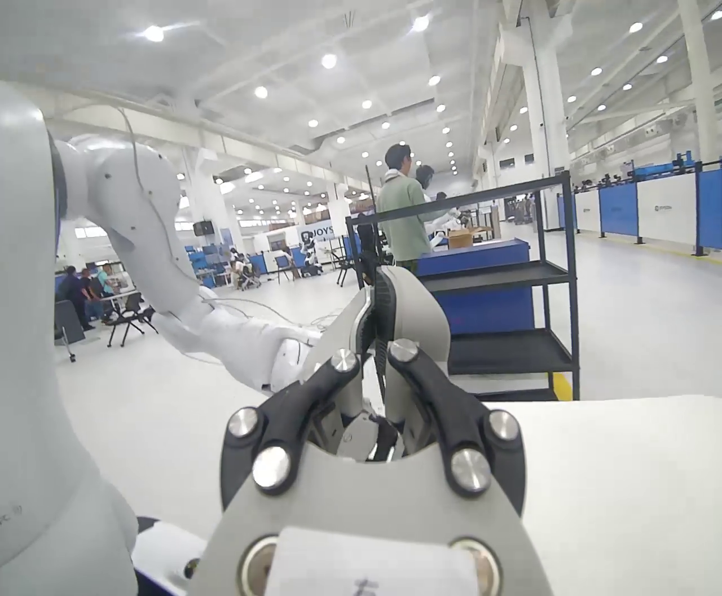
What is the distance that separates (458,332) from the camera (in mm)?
1456

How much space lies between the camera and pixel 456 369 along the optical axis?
3.624 feet

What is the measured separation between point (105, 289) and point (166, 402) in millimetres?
3552

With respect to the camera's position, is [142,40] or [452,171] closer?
[142,40]

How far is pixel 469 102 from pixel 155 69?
19.326 feet

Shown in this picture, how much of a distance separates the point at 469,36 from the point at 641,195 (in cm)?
353.5

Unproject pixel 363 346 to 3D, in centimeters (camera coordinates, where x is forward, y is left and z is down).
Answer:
(10.5, 0.2, 2.5)

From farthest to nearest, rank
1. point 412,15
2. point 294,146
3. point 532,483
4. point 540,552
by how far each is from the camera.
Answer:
point 294,146 → point 412,15 → point 532,483 → point 540,552

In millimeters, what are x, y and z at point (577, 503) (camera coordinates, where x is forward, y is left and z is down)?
(296, -249, 268)

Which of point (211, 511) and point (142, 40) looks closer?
point (211, 511)

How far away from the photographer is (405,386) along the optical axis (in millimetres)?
84

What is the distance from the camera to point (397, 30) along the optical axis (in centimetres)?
368.3

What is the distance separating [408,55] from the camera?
13.781 ft

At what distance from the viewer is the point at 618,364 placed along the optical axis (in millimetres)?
1584

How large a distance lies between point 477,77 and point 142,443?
7.097 m

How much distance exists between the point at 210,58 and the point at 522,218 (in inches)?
230.91

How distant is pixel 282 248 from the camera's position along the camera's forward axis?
588.8 centimetres

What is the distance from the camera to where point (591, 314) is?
7.470 ft

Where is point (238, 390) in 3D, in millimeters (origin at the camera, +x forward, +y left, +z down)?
(2026, 1017, 846)

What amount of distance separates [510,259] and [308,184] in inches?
232.16

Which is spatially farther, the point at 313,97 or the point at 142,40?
the point at 313,97

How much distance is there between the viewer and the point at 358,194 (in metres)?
6.401

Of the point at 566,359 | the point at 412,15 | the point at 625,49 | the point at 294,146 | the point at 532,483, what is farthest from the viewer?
the point at 294,146
